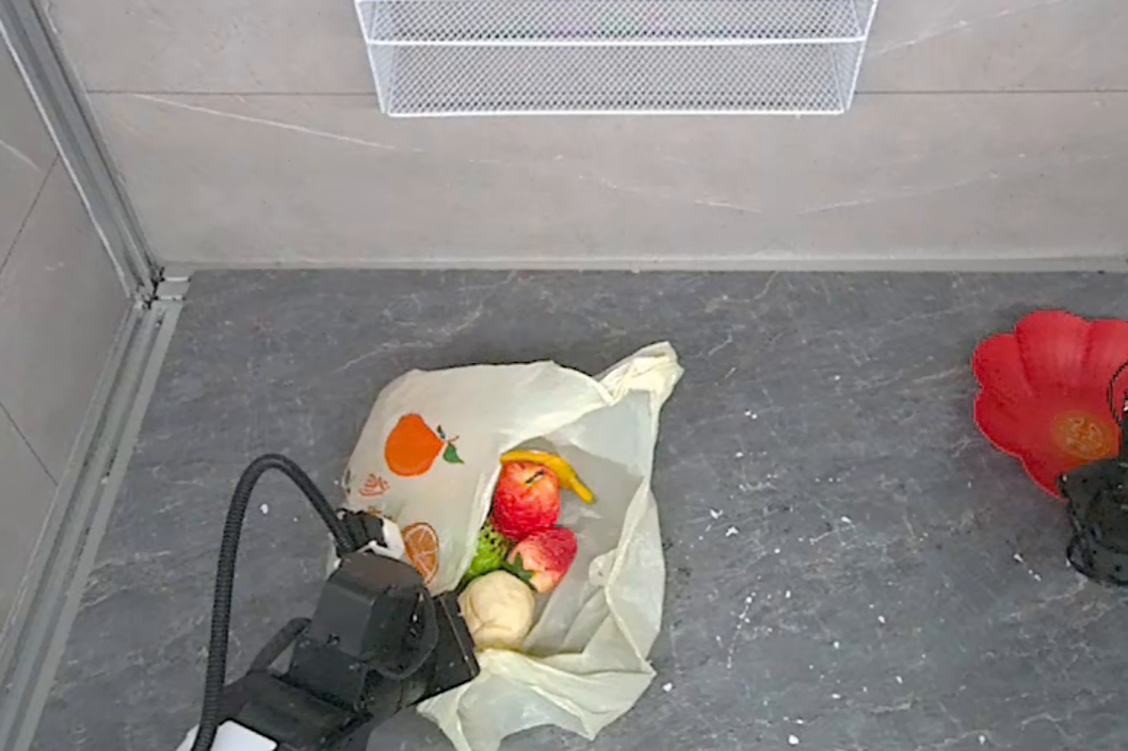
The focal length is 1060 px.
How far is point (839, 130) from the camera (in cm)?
112.2
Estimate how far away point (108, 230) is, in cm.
118.9
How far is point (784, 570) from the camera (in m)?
0.99
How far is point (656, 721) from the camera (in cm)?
89.3
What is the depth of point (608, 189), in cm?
119.0
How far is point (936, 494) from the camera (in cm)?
104.1
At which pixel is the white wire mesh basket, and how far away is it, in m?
(457, 26), 0.900 m
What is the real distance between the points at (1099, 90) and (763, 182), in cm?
35.2
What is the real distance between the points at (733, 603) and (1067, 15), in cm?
64.5
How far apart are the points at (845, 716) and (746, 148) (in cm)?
58.9
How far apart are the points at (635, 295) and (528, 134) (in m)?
0.22
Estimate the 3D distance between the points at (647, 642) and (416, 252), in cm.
57.6
